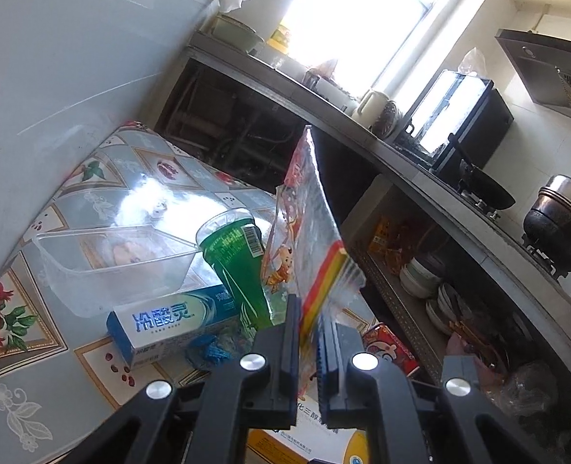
the spot at (237, 351) vs the spot at (244, 171) closest	The spot at (237, 351)
estimated depth of the spot at (126, 165)	0.48m
est. distance the spot at (290, 351) to the spot at (126, 165)	0.51m
the spot at (412, 283) distance from lens	1.08m
which farther the spot at (280, 140) vs the spot at (359, 432)	The spot at (280, 140)
